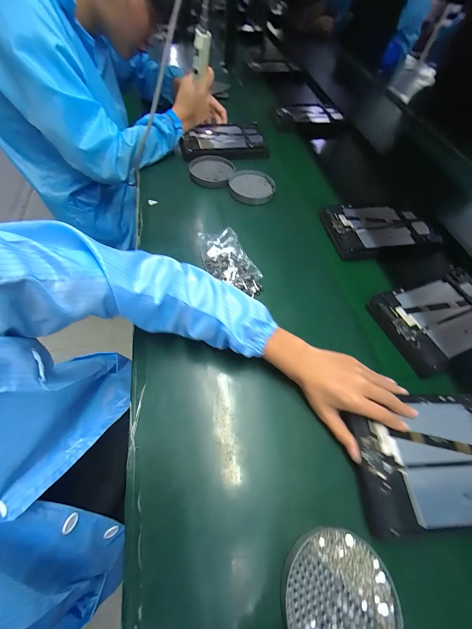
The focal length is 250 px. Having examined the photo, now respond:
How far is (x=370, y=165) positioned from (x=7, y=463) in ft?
4.963

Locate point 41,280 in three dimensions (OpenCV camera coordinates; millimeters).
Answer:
(-177, -31, 223)

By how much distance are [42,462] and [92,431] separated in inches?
2.69

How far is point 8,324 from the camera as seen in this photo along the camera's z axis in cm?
21.4

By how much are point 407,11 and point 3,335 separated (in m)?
2.411

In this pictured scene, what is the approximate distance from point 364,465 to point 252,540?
156mm

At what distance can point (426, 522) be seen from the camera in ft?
0.887

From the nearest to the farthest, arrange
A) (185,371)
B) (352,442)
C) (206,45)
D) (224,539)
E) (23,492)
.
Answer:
1. (23,492)
2. (224,539)
3. (352,442)
4. (185,371)
5. (206,45)

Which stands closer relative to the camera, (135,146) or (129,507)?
(129,507)

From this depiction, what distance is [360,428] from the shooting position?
12.38 inches

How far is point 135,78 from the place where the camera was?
31.39 inches

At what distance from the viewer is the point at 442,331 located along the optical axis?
42.8 centimetres

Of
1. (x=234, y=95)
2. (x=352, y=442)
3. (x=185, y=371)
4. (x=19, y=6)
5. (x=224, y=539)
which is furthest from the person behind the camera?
(x=234, y=95)

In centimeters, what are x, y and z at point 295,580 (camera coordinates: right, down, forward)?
(6.2, 27.4, 25.2)

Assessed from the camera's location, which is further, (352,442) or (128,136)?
(128,136)

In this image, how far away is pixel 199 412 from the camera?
0.342 m

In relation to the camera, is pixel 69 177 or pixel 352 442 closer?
pixel 352 442

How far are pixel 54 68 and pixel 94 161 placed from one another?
158 mm

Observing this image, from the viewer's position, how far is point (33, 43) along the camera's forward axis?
45.9cm

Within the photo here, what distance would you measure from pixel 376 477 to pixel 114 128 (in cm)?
80.6

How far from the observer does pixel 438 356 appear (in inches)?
15.66

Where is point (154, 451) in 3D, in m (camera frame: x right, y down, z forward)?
(-0.103, 0.175, 0.312)

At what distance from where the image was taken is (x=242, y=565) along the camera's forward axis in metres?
0.262
